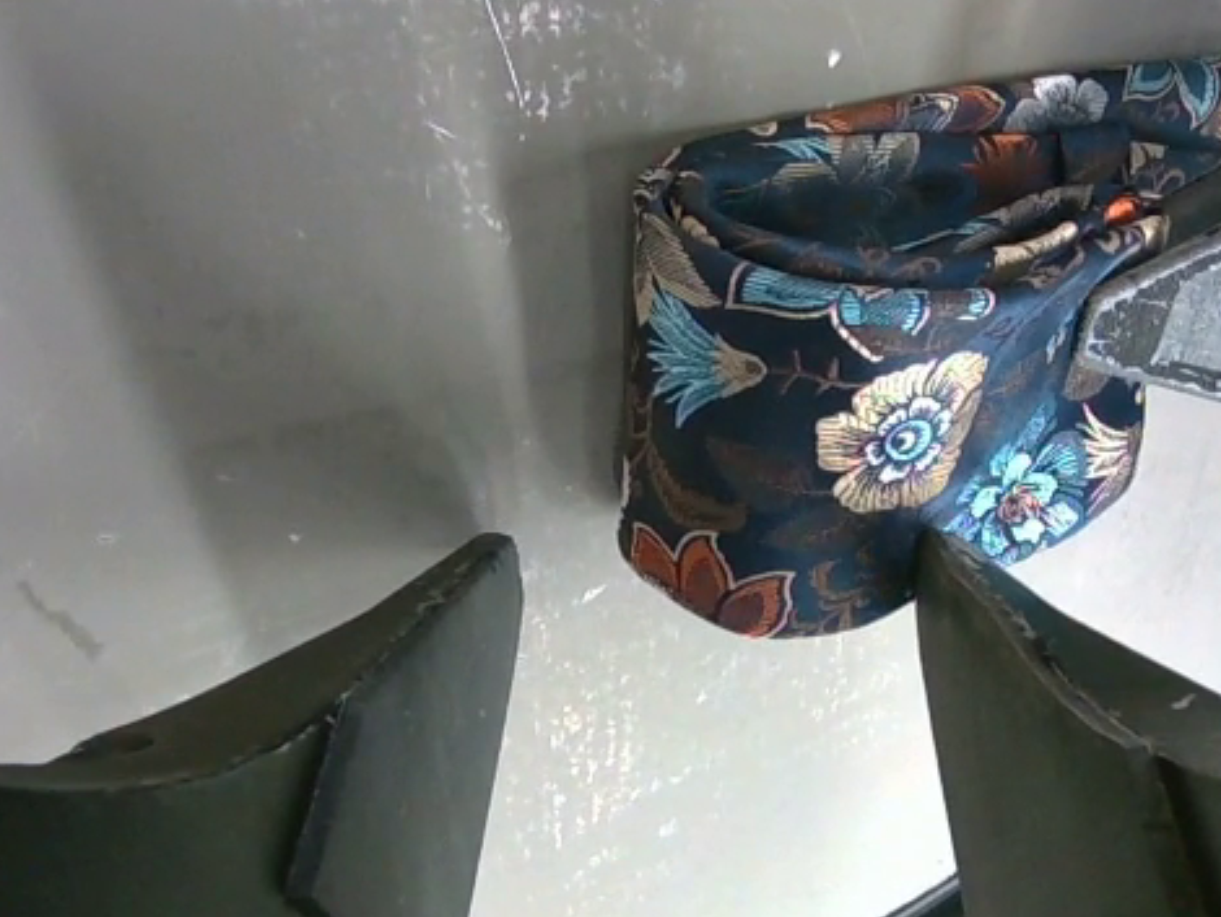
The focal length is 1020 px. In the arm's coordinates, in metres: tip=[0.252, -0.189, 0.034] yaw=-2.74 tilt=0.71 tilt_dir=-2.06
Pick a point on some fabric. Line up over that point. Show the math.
Fabric: at (863, 279)
Spot straight below the gripper: (713, 555)
Error right in the image ≈ 0.016 m
Error up in the image ≈ 0.042 m
Image right, in the arm's axes = (cos(yaw), sin(yaw)) = (cos(-2.74), sin(-2.74)) = (-0.920, -0.391)
Image up, in the arm's axes = (-sin(yaw), cos(yaw)) = (0.391, -0.920)
Move = error right × image right + error up × image up = 0.016 × (-0.920, -0.391) + 0.042 × (0.391, -0.920) = (0.002, -0.045) m
New position = tip + move = (0.252, -0.189) + (0.002, -0.045) = (0.254, -0.234) m
Distance to move = √(0.002² + (-0.045)²) = 0.045 m
Lined up before the move (within 0.02 m)? 0.045 ≥ 0.02, so no
